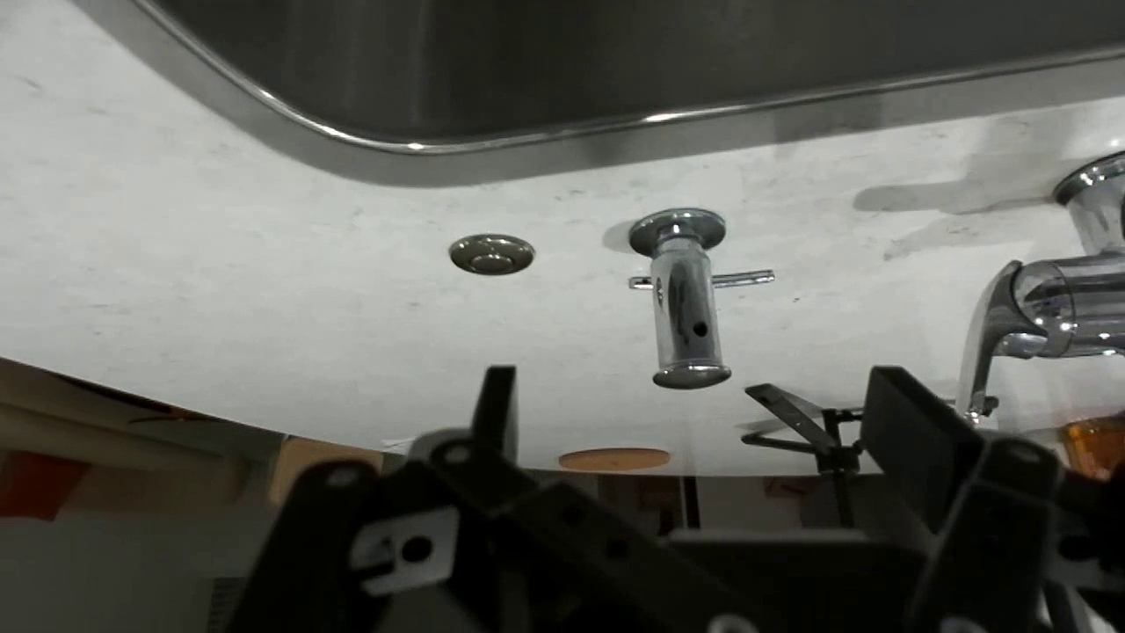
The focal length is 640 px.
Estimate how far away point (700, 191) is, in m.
0.301
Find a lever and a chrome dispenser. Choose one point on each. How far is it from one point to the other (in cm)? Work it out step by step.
Lever: pixel (984, 330), depth ≈ 27.7 cm
Chrome dispenser: pixel (687, 303), depth ≈ 30.9 cm
Difference across the image ≈ 12.2 cm
Depth difference = 30.9 - 27.7 = 3.2 cm
Distance = √(difference across the image² + depth difference²) = √(12.2² + 3.2²) = 12.6 cm
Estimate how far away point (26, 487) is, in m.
3.705
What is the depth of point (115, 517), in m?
4.312
